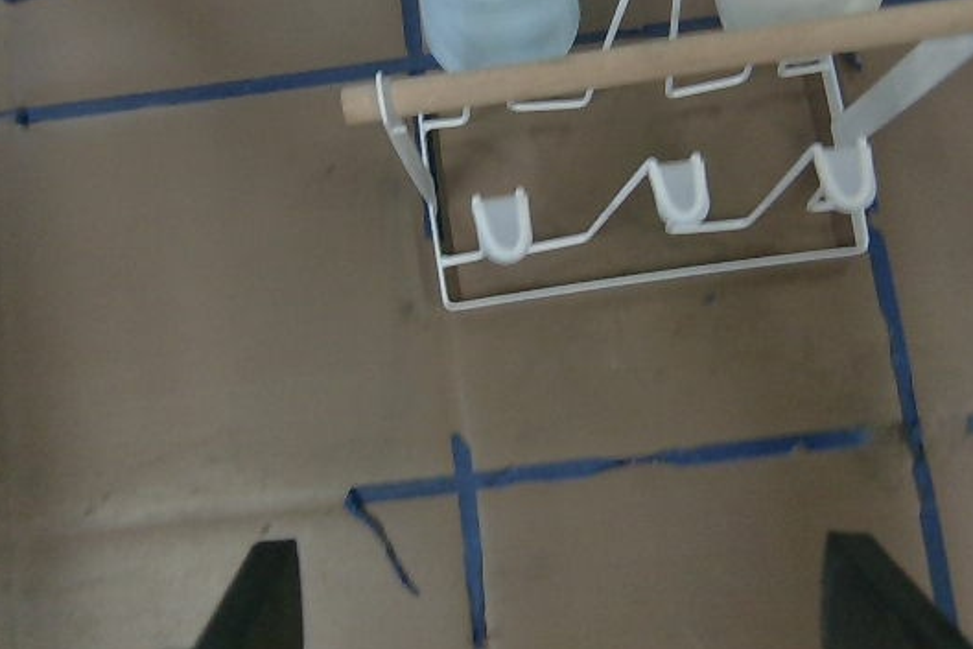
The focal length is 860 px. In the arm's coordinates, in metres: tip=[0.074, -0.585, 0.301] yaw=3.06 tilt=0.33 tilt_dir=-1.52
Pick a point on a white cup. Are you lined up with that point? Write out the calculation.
White cup: at (500, 6)
Going straight down, the gripper lands at: (550, 478)
Error right in the image: about -0.013 m
Error up in the image: about 0.185 m
Image right, in the arm's axes = (cos(yaw), sin(yaw)) = (cos(3.06), sin(3.06)) = (-0.997, 0.082)
Image up, in the arm's axes = (-sin(yaw), cos(yaw)) = (-0.082, -0.997)
Move = error right * image right + error up * image up = -0.013 * (-0.997, 0.082) + 0.185 * (-0.082, -0.997) = (-0.002, -0.186) m
Goal = tip + move = (0.074, -0.585) + (-0.002, -0.186) = (0.072, -0.771) m
Distance to move = sqrt((-0.002)^2 + (-0.186)^2) = 0.186 m
Lined up (within 0.02 m)? 0.186 >= 0.02, so no
